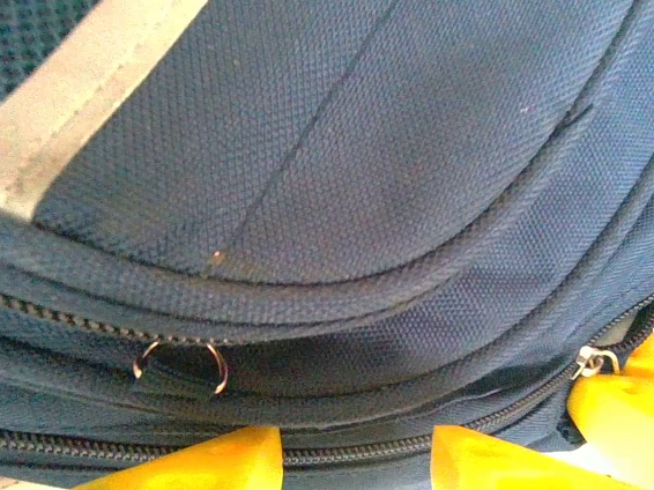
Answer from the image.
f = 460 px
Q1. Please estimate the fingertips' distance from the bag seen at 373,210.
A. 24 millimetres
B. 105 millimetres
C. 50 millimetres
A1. C

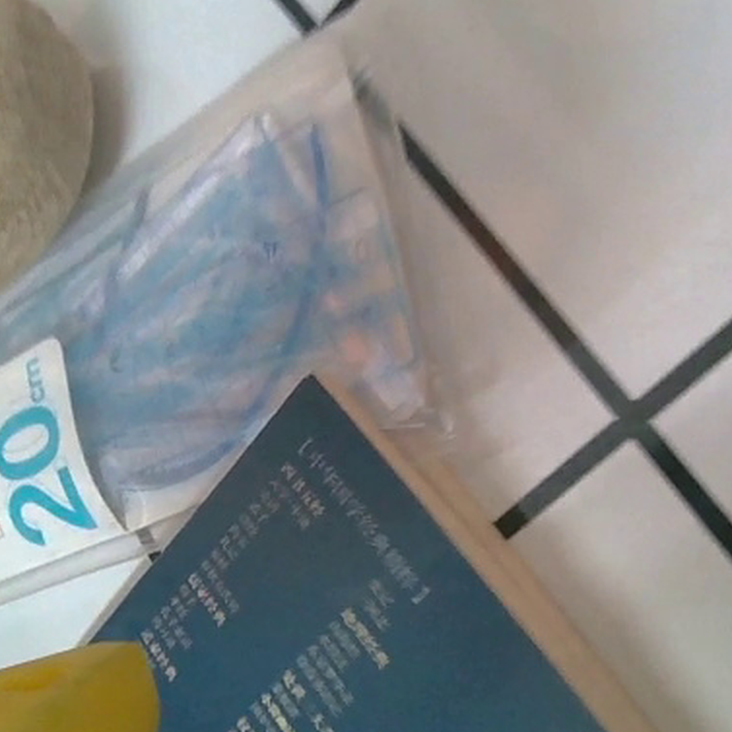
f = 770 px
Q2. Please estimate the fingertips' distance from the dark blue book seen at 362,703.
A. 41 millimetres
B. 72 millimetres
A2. A

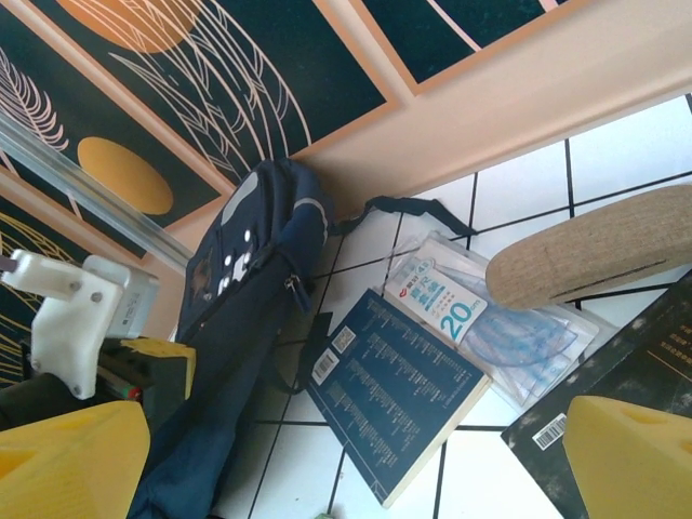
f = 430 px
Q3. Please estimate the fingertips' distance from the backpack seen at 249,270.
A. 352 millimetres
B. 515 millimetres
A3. A

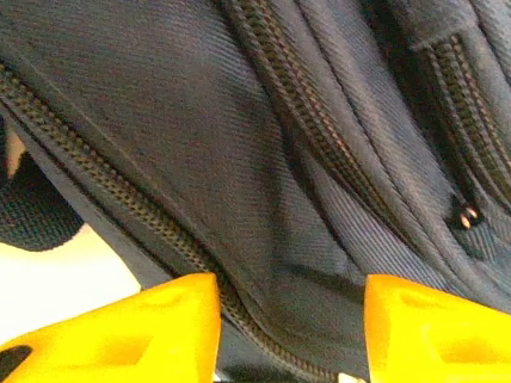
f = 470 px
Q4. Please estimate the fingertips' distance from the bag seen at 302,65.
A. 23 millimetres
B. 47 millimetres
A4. B

